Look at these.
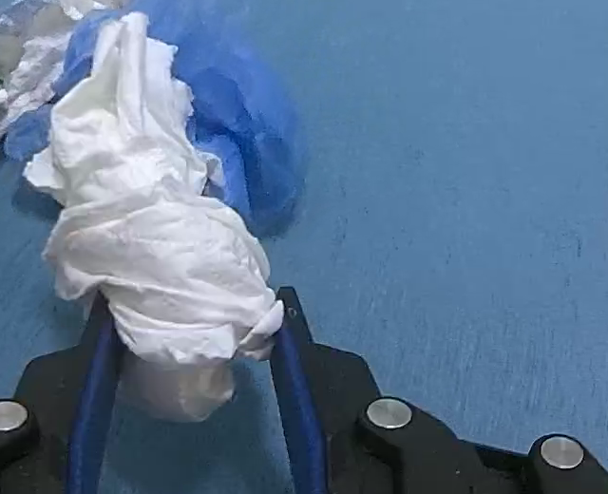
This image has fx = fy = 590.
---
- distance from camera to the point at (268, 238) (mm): 181
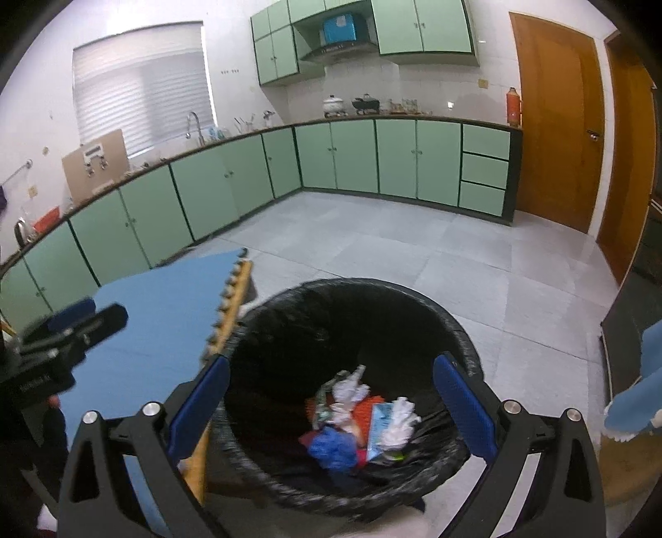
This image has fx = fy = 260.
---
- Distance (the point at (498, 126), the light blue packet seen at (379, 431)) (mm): 1942
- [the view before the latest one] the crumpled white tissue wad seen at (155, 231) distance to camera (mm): 110
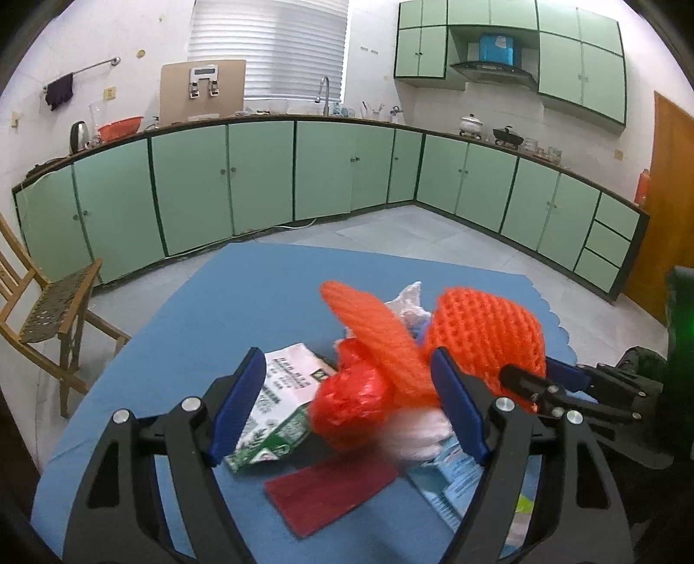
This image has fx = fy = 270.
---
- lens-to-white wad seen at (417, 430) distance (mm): 154
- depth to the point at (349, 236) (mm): 1749
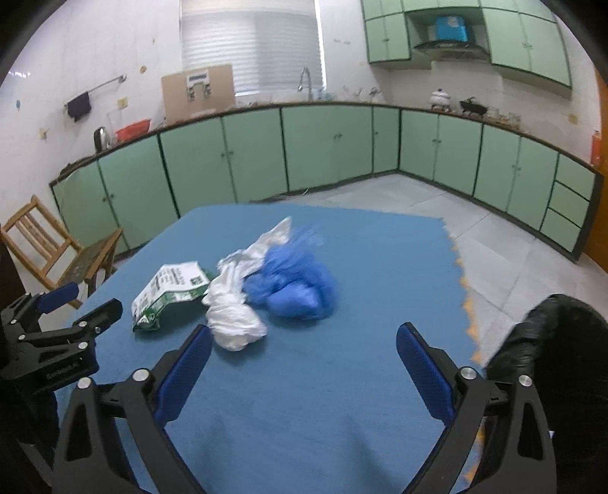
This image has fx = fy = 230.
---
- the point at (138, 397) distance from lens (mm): 50
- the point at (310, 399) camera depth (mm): 164
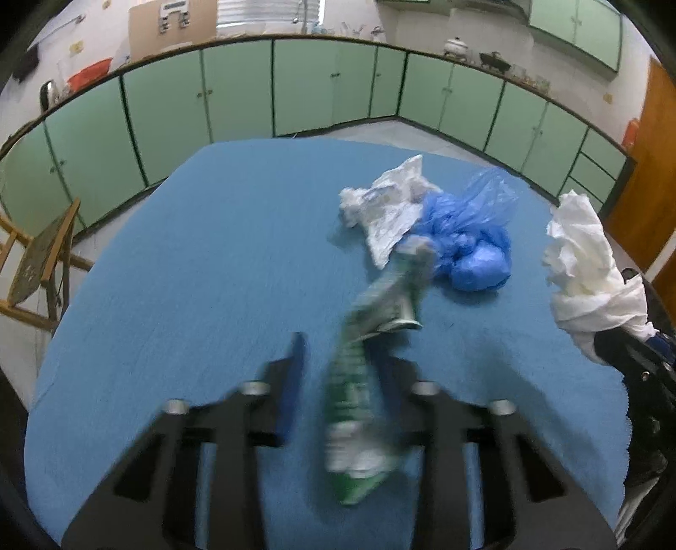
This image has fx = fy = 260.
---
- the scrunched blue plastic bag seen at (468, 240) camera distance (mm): 171
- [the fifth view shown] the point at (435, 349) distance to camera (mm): 154
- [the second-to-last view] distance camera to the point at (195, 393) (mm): 167
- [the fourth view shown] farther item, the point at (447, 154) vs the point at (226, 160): point at (447, 154)
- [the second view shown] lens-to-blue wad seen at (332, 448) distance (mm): 331
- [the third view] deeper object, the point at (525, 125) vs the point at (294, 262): point at (525, 125)
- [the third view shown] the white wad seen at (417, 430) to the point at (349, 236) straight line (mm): 1648
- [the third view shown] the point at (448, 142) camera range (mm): 2034
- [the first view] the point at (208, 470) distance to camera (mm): 140
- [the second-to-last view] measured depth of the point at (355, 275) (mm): 282
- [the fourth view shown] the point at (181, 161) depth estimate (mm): 1282
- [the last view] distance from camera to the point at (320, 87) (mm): 1444
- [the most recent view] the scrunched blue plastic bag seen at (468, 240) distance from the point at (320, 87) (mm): 1821
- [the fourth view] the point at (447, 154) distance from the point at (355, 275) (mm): 2172
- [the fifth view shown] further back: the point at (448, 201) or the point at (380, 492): point at (448, 201)
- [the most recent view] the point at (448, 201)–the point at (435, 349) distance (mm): 109
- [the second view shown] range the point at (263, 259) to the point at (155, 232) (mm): 907
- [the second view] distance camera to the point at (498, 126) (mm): 1244
